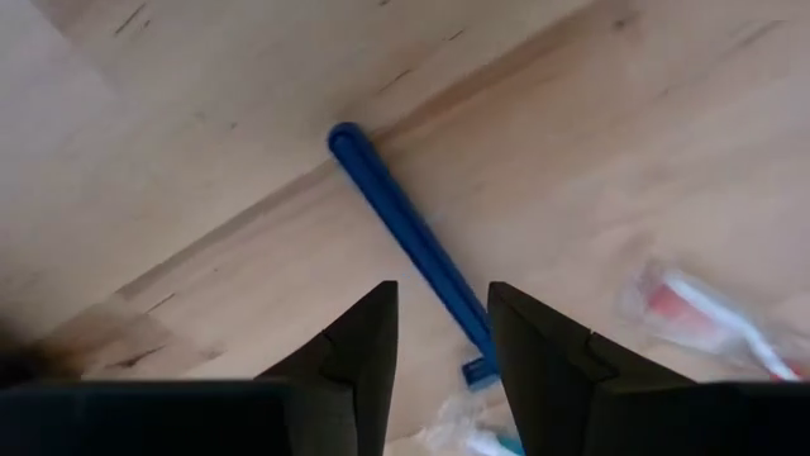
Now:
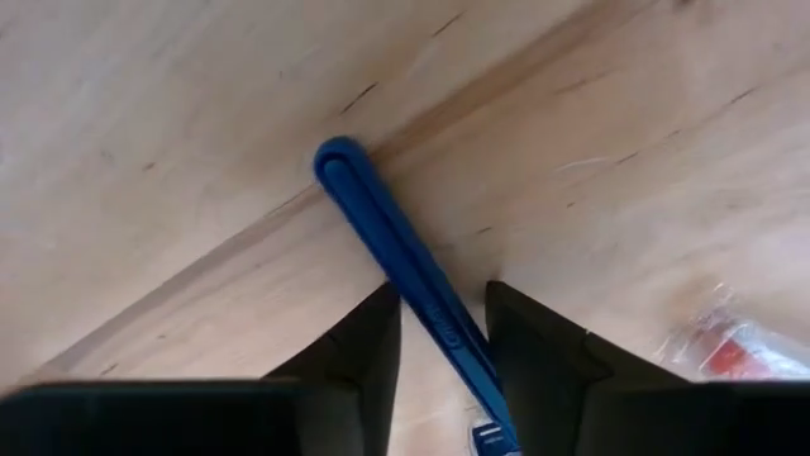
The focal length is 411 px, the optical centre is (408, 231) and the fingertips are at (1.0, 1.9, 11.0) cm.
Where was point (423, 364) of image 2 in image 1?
[421, 310]
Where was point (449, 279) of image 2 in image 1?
[441, 240]
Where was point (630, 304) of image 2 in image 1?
[587, 254]
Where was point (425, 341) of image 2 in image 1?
[423, 289]
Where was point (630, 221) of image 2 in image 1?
[585, 186]
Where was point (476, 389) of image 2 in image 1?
[466, 323]
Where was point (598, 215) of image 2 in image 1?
[560, 181]
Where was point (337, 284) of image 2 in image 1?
[350, 234]
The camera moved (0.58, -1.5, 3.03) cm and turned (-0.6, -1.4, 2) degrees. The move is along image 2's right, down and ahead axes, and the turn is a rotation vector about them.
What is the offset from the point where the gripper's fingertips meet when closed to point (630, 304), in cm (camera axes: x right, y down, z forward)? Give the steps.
Match in image 1: (587, 254)
Lens distortion: small
With the camera's turn undone = (587, 254) rotated by (0.6, 1.4, -2) degrees = (600, 243)
Parallax in y = 243 − 304 = -61 px
Pixels from centre = 243 − 231 = 12 px
Depth = (focal length × move down − pixels from centre × move ahead) / parallax = (411 × (-1.5) − 12 × 3.03) / (-61) = (-616.5 − 36.36) / (-61) = -652.86 / (-61) = 10.7 cm
Right of the camera = (x − centre x) × depth / focal length = (630 − 408) × 10.7 / 411 = 5.8 cm
Down from the camera = (y − centre y) × depth / focal length = (304 − 231) × 10.7 / 411 = 1.9 cm
Offset = (right, down, depth) − fingertips = (5.8, 1.9, 10.7) − (1.0, 1.9, 11.0) = (4.8, 0.0, -0.3) cm
Would the fingertips close on that exact spot? maybe
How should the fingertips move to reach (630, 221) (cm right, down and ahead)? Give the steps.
Match in image 1: (585, 186)
Lens distortion: small
With the camera's turn undone = (585, 186) rotated by (0.6, 1.4, -2) degrees = (595, 175)
Parallax in y = 175 − 221 = -46 px
Pixels from centre = 175 − 231 = -56 px
Depth = (focal length × move down − pixels from centre × move ahead) / parallax = (411 × (-1.5) − (-56) × 3.03) / (-46) = (-616.5 − (-169.68)) / (-46) = -446.82 / (-46) = 9.7 cm
Right of the camera = (x − centre x) × depth / focal length = (630 − 408) × 9.7 / 411 = 5.2 cm
Down from the camera = (y − centre y) × depth / focal length = (221 − 231) × 9.7 / 411 = -0.2 cm
Offset = (right, down, depth) − fingertips = (5.2, -0.2, 9.7) − (1.0, 1.9, 11.0) = (4.2, -2.1, -1.3) cm
Would the fingertips close on that exact spot? no
